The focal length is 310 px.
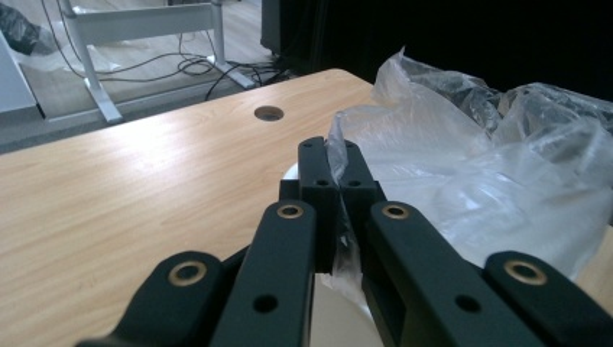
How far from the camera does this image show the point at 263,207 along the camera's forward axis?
35.9 centimetres

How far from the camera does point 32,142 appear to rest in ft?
4.309

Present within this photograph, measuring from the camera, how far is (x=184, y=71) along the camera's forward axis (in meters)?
1.958

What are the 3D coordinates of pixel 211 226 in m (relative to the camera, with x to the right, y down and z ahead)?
(-0.098, 0.056, 0.331)

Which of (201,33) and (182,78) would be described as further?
(201,33)

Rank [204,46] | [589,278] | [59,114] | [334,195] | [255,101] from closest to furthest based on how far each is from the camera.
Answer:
[334,195] < [589,278] < [255,101] < [59,114] < [204,46]

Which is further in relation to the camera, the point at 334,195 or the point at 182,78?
the point at 182,78

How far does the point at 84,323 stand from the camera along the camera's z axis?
24.6cm

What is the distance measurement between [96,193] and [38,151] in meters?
0.120

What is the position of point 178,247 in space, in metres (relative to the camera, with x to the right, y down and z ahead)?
(-0.124, 0.074, 0.306)

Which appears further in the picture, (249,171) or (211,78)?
(211,78)

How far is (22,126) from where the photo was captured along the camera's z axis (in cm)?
137.7

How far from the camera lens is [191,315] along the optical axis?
1.91 inches

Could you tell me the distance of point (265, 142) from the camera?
17.90 inches

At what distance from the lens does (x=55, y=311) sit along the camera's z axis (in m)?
0.250

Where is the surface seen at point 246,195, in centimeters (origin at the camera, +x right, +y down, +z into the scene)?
(-6.9, 2.7, 37.0)

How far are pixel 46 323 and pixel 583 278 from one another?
50.3cm

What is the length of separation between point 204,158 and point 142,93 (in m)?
1.557

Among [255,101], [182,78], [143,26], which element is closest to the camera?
[255,101]

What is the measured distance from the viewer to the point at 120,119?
1470mm

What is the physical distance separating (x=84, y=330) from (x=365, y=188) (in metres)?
0.271

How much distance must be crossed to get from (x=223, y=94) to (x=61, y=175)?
1492 mm

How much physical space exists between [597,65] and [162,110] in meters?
1.682
